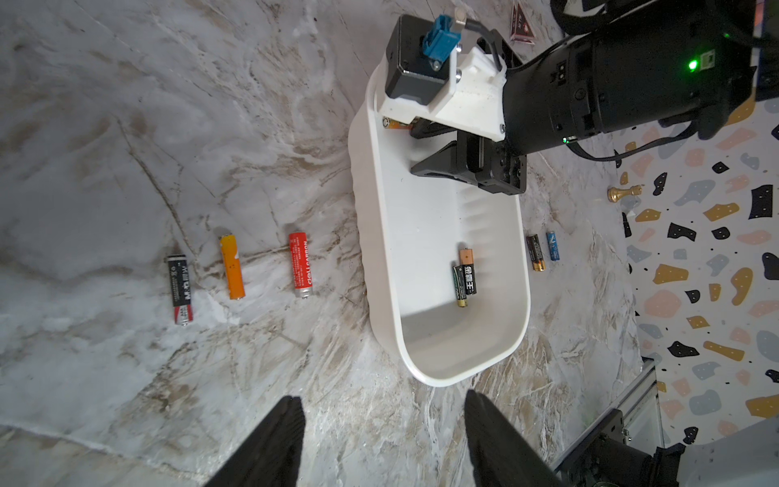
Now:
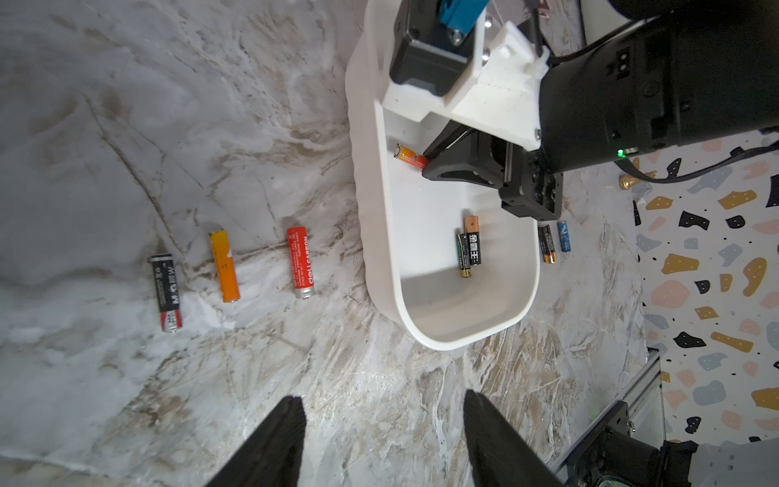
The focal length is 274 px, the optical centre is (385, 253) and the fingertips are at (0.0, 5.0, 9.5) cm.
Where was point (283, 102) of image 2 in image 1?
[287, 121]
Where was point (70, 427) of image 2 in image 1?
[91, 409]
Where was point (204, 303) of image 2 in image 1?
[212, 300]
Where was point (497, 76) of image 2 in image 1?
[468, 85]
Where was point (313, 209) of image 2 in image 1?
[313, 217]
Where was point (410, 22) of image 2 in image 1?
[401, 56]
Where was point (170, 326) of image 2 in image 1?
[182, 319]
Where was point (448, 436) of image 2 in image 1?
[440, 436]
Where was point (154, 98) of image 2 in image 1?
[175, 119]
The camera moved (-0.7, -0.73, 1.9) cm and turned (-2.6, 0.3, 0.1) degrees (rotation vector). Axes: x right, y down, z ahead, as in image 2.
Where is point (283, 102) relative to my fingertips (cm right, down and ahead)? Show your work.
Match in image 1: (287, 121)
Lens distortion: small
With the camera's turn undone = (287, 121) rotated by (2.6, -0.3, -0.1) degrees = (283, 105)
Parallax in y = 105 - 102 = 3 px, too small to triangulate
Depth by eye ~ 20.4 cm
Right of the camera ~ -7.6 cm
Down from the camera ~ -10.6 cm
Offset = (right, down, depth) - fingertips = (-7.6, -10.6, 20.4) - (0.0, 5.0, 9.5) = (-7.6, -15.6, 10.9) cm
Would the fingertips close on that exact spot? no
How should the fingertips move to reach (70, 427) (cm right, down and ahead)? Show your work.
Match in image 1: (91, 409)
Lens distortion: small
With the camera's turn undone = (91, 409) rotated by (2.6, -0.3, -0.1) degrees = (95, 394)
Parallax in y = 394 - 427 = -33 px
Pixels from centre = 394 - 253 = 141 px
Depth = (focal length * move down - pixels from centre * move ahead) / parallax = (274 * (-0.73) - 141 * 1.9) / (-33) = (-200.02 - 267.9) / (-33) = -467.92 / (-33) = 14.2 cm
Right of the camera ~ -16.4 cm
Down from the camera ~ 8.5 cm
Offset = (right, down, depth) - fingertips = (-16.4, 8.5, 14.2) - (0.0, 5.0, 9.5) = (-16.4, 3.5, 4.7) cm
Would the fingertips close on that exact spot? no
